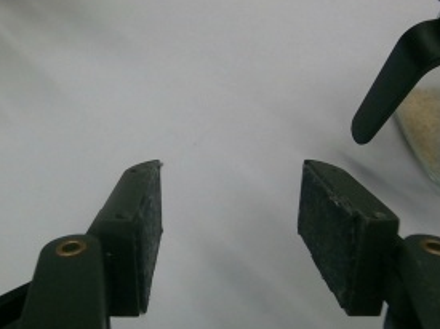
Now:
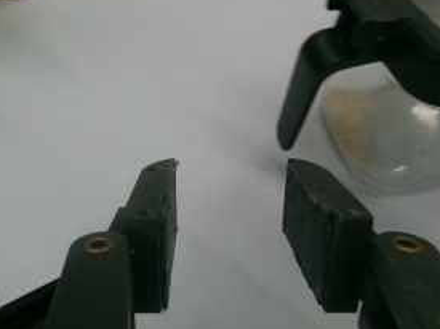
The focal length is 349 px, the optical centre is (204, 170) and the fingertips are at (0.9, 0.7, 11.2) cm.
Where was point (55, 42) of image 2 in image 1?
[119, 23]
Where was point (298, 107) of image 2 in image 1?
[388, 99]
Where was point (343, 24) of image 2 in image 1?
out of view
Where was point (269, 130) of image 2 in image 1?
[343, 123]
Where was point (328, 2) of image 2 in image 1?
out of view
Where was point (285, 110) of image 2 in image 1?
[366, 104]
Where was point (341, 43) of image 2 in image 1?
out of view
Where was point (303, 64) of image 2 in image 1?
[401, 55]
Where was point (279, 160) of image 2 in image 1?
[348, 155]
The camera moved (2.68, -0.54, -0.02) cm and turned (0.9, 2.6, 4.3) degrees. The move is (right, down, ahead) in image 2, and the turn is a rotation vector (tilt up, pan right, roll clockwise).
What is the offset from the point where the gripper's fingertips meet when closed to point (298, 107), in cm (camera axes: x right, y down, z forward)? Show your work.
Same point in image 1: (388, 99)
Lens distortion: small
Without the rotation = (388, 99) rotated by (-0.9, -2.6, -4.3) degrees = (362, 94)
Parallax in x = 362 - 298 = 64 px
Pixels from centre = 362 - 204 = 158 px
Depth = (focal length · move right - pixels from centre · move ahead) / parallax = (349 · 2.68 - 158 · (-0.02)) / 64 = (935.32 - (-3.16)) / 64 = 938.48 / 64 = 14.7 cm
Right of the camera = (x - centre x) · depth / focal length = (298 - 204) · 14.7 / 349 = 4.0 cm
Down from the camera = (y - centre y) · depth / focal length = (107 - 170) · 14.7 / 349 = -2.7 cm
From the fingertips = (right, down, depth) - fingertips = (4.0, -2.7, 14.7) - (0.9, 0.7, 11.2) = (3.1, -3.4, 3.5) cm
Is that point where the fingertips would close? no
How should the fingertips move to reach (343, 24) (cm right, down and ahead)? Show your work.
Same point in image 1: out of view, so can't triangulate
Depth ≈ 12.3 cm
Right of the camera = (x - centre x) · depth / focal length = (343 - 204) · 12.3 / 349 = 4.9 cm
Down from the camera = (y - centre y) · depth / focal length = (24 - 170) · 12.3 / 349 = -5.1 cm
From the fingertips = (right, down, depth) - fingertips = (4.9, -5.1, 12.3) - (0.9, 0.7, 11.2) = (4.0, -5.8, 1.1) cm
Is that point where the fingertips would close? no
